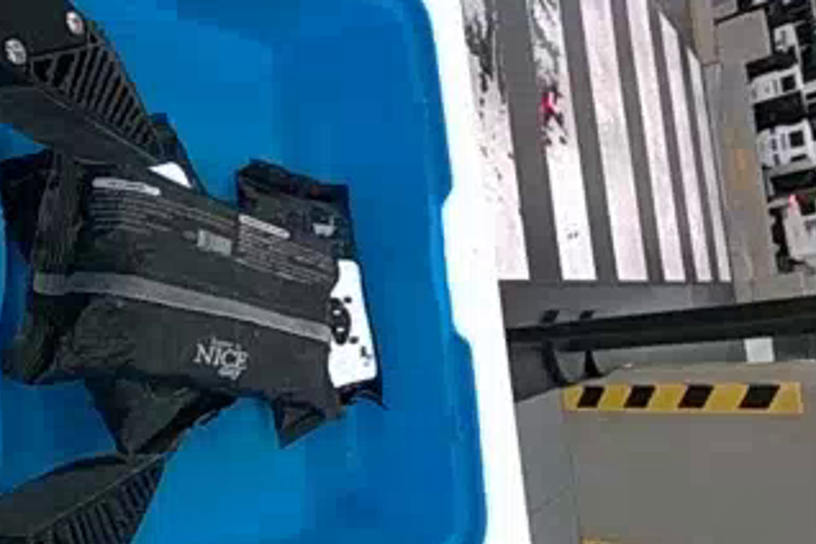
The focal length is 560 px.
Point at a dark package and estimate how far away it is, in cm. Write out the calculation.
Location: (180, 288)
Edge pixels: (31, 266), (327, 316)
Apparent size = √((327 - 31)² + (316 - 266)²) = 300 px
True size ≈ 12.2 cm
Depth = focal length × true size / apparent size = 560 × 12.2 / 300 = 22.8 cm
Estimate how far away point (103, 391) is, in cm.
21.4
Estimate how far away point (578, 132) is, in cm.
275.1
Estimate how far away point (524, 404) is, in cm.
201.7
